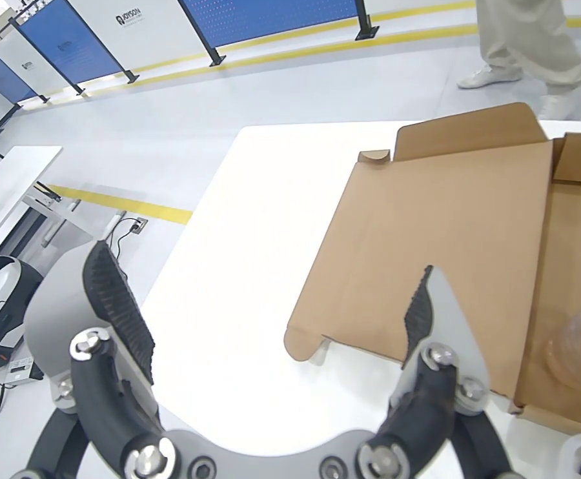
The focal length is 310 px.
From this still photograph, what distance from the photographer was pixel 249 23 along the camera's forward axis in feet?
8.452

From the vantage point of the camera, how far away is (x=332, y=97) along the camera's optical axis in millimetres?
1974

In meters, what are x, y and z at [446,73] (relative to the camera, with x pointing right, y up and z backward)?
(0.847, 0.900, -1.709)

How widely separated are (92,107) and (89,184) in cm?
159.6

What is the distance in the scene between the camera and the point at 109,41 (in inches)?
131.10

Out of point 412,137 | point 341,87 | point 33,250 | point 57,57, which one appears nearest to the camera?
point 412,137

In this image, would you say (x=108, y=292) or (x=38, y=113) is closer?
(x=108, y=292)

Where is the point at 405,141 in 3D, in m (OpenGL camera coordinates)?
(0.174, 0.147, -0.476)

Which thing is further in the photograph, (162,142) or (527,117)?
(162,142)

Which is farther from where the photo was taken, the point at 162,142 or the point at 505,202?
the point at 162,142

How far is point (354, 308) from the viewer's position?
412 mm

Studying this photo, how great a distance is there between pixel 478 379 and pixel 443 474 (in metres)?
0.317

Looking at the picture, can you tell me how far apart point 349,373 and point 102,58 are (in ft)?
14.859

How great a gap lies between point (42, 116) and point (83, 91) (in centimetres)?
85.3

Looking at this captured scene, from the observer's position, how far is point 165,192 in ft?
7.004

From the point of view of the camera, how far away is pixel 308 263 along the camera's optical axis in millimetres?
490

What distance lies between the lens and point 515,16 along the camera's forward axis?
1077 millimetres

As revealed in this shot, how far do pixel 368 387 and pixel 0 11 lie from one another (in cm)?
629.0

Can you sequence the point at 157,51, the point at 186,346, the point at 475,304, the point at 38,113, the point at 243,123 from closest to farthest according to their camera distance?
the point at 475,304 < the point at 186,346 < the point at 243,123 < the point at 157,51 < the point at 38,113

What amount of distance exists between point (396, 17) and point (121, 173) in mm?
2370

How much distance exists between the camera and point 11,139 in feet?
14.724

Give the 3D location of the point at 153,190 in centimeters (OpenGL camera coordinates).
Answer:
(-98.8, 35.8, -220.7)

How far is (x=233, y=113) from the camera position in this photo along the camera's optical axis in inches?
91.07
